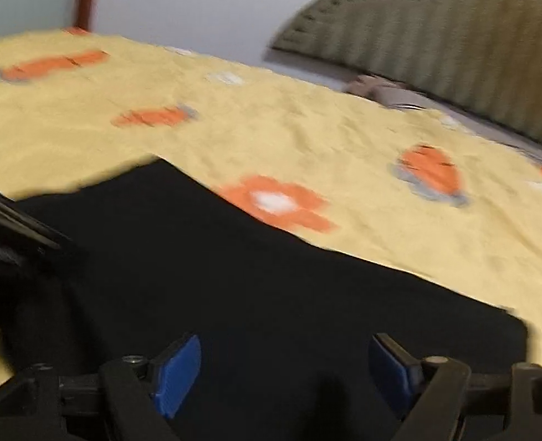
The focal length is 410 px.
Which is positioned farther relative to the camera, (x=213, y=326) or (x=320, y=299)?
(x=320, y=299)

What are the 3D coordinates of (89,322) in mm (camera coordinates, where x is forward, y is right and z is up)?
(174, -85, -46)

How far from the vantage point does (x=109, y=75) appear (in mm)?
553

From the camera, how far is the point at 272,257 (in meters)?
0.24

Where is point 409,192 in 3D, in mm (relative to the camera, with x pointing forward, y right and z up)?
(443, 154, 32)

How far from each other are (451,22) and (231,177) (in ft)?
3.91

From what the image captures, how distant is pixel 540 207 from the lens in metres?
0.53

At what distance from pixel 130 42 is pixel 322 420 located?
84.7 cm

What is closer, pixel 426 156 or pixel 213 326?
pixel 213 326

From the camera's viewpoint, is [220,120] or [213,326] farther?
[220,120]

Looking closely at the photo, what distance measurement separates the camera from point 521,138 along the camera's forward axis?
127.3 centimetres

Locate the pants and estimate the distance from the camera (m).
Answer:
[271, 275], 0.229 m

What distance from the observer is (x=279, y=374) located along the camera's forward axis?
0.18 meters

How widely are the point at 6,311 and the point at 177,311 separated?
0.09 m

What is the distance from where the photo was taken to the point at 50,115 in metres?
0.40

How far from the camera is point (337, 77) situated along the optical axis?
4.494 feet

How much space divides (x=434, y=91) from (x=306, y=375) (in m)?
1.35

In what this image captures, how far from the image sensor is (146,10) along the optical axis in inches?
53.77
